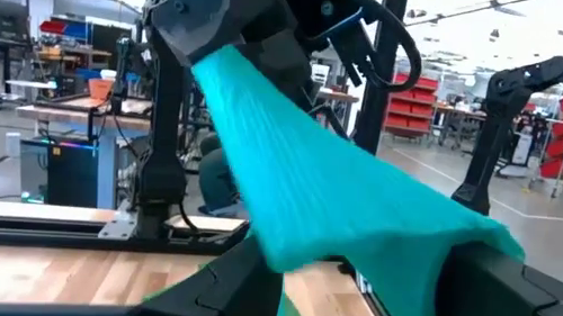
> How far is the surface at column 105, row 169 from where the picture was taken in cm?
~211.9 centimeters
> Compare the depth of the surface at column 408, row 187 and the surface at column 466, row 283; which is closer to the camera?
the surface at column 466, row 283
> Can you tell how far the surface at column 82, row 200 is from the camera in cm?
~221.6 centimeters
